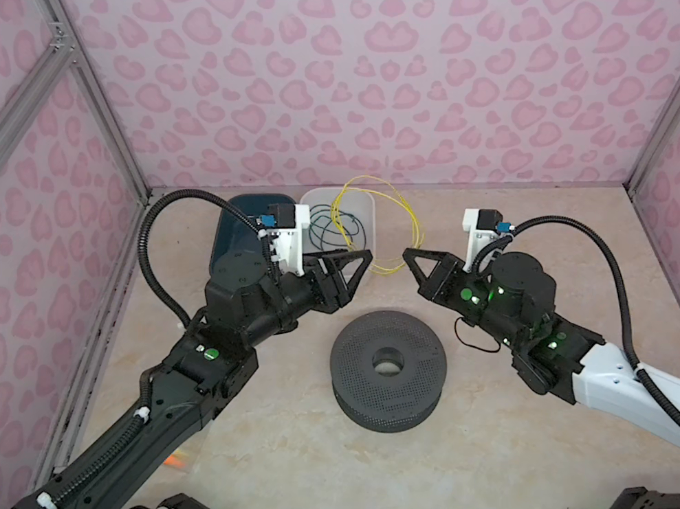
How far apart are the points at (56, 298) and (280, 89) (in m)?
0.586
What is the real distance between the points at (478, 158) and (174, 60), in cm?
69.1
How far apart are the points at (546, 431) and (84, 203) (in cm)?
96.8
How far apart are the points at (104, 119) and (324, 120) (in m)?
0.457
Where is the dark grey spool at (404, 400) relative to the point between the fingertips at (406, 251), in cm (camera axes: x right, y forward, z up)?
0.4, 7.7, -24.5
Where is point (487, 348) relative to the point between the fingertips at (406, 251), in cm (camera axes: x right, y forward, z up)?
10.3, -7.0, -12.7
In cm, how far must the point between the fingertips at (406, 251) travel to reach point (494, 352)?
18.7
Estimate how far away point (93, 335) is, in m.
1.041
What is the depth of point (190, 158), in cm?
120.0
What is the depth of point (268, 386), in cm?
92.6
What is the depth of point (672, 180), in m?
1.138
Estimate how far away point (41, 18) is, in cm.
89.7
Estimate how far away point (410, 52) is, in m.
1.004
